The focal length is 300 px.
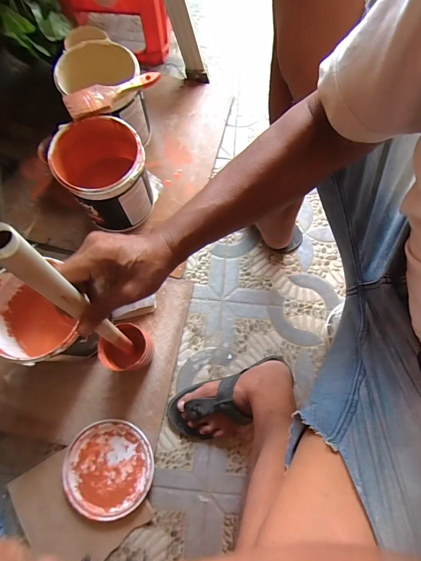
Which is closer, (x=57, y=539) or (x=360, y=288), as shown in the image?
(x=360, y=288)

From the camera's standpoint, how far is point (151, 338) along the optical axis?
26.77 inches

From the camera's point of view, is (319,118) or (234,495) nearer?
(319,118)

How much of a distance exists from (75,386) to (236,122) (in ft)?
2.630

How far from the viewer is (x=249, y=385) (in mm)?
566

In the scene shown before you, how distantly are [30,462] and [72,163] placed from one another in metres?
0.634

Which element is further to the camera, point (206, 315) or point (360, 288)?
point (206, 315)

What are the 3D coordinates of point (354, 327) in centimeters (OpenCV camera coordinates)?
(19.8, 6.4, 41.5)

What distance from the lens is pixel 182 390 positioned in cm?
65.9

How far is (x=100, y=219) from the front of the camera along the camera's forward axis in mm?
693

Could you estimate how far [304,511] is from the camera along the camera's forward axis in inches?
10.85

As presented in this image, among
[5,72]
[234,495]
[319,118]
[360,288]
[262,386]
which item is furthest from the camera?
[5,72]

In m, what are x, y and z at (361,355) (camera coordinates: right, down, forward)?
(0.189, 0.094, 0.377)

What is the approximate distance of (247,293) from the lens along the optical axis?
28.64 inches

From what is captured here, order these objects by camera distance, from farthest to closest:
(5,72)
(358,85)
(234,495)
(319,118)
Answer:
(5,72)
(234,495)
(319,118)
(358,85)

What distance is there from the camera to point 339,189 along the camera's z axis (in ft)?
1.431

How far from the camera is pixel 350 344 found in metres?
0.405

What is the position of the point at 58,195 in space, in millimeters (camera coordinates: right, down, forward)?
(-400, -224, 792)

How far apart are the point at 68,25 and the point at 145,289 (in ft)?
2.694

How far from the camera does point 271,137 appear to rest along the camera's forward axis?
33.6 cm

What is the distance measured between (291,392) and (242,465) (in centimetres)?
21.7

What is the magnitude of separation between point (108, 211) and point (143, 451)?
0.502m

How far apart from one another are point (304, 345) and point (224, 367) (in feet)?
0.634
